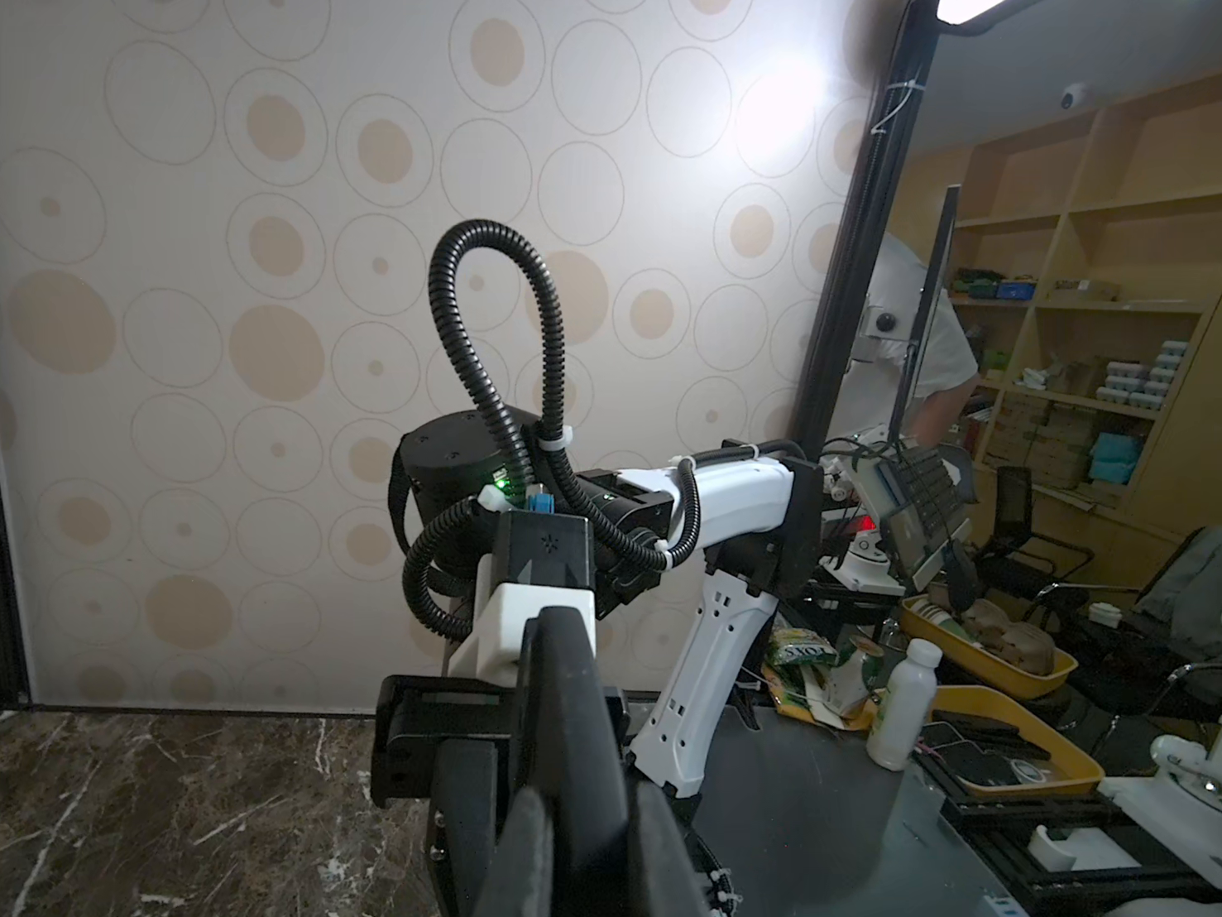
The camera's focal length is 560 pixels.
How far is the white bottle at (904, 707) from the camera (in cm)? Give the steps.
Physical size ≈ 19.0 cm
Edge pixels: (883, 766), (928, 642)
Apparent size = √((928 - 883)² + (766 - 642)²) = 132 px
Depth = focal length × physical size / apparent size = 560 × 19.0 / 132 = 80.6 cm
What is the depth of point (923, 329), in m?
0.577
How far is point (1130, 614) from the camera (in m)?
2.079
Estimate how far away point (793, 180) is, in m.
0.701
